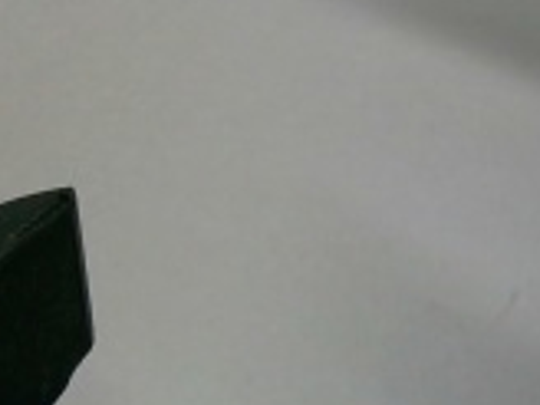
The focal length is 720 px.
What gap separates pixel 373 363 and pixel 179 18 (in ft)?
0.451

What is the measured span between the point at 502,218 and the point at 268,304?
2.20 inches

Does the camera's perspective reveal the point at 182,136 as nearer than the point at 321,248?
No

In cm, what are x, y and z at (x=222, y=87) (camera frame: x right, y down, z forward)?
(-1.3, -3.4, 21.0)

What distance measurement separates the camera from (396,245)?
0.161 metres

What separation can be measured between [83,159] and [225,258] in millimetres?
60

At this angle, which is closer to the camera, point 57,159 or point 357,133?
point 357,133

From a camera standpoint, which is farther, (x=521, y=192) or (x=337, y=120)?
(x=337, y=120)

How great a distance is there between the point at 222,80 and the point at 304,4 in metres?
0.037

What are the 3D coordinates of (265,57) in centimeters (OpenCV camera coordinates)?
(-0.1, -4.3, 21.2)

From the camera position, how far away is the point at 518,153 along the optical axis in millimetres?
165

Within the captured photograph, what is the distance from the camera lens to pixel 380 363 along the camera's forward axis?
14.6cm

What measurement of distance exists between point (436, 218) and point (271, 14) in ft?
0.313

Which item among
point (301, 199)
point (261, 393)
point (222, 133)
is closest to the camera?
point (261, 393)

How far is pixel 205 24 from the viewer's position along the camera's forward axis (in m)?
0.229

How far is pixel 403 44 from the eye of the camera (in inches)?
7.80

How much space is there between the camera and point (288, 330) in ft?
0.516

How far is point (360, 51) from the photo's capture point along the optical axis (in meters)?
0.201

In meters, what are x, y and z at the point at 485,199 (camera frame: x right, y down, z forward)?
(0.050, -0.001, 0.161)

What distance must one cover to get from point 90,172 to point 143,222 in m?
0.027

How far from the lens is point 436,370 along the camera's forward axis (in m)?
0.142

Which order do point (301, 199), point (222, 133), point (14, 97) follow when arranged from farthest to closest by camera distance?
1. point (14, 97)
2. point (222, 133)
3. point (301, 199)

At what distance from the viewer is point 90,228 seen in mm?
192
